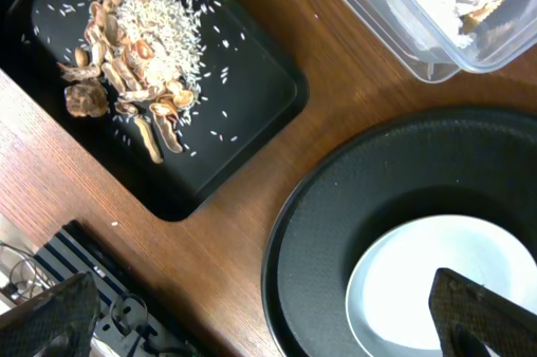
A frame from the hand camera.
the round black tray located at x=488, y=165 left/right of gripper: right
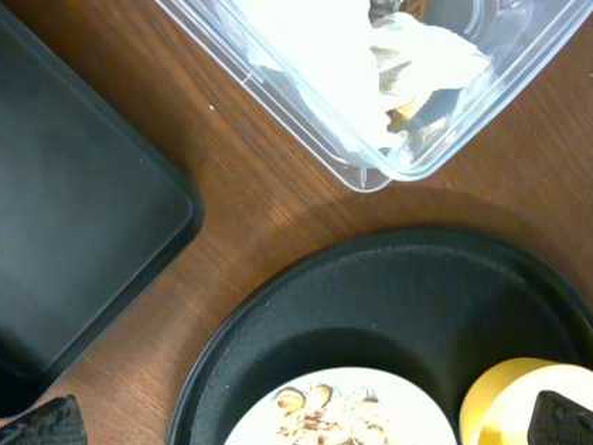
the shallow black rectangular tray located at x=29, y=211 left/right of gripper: left
